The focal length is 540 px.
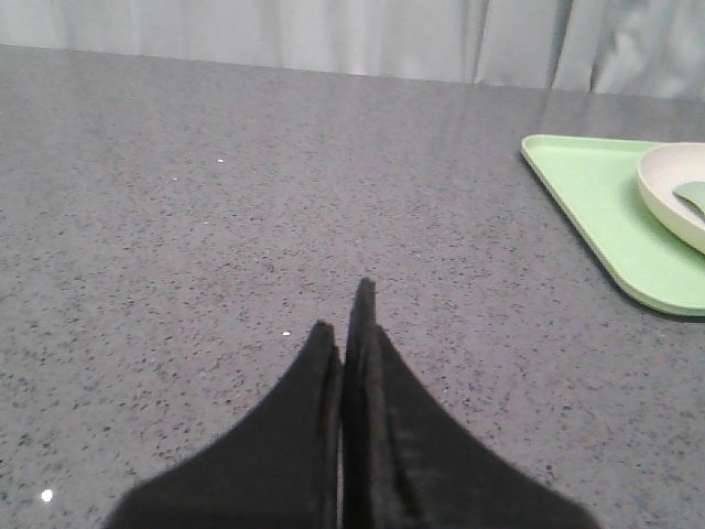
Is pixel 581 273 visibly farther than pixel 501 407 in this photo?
Yes

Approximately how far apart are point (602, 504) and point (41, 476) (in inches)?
9.40

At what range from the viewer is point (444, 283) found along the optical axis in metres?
0.358

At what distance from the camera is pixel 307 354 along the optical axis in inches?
4.17

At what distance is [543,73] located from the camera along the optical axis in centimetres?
73.1

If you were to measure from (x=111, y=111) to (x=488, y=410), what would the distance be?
0.460 m

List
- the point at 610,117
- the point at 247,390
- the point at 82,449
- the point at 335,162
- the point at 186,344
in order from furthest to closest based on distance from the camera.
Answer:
the point at 610,117 → the point at 335,162 → the point at 186,344 → the point at 247,390 → the point at 82,449

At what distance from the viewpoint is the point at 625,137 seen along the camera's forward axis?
0.618 metres

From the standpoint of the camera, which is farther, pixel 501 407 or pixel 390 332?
pixel 390 332

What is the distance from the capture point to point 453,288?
35.5cm

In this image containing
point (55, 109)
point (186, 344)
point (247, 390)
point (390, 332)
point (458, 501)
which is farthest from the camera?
point (55, 109)

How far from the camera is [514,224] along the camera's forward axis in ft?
1.417

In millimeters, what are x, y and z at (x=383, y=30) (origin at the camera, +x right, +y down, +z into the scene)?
(39, -268, 693)

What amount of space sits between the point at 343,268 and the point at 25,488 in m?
0.207

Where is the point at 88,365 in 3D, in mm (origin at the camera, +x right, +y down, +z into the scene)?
(-134, 63, 275)

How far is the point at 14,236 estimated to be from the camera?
0.358 meters

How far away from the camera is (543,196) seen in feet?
1.563

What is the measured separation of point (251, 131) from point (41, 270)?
0.255 m

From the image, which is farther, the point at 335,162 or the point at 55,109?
the point at 55,109

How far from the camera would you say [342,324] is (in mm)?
317

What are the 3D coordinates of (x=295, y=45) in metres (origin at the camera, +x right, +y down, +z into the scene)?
(-0.074, -0.250, 0.698)

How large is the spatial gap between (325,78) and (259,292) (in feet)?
1.419

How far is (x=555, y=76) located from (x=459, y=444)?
753mm
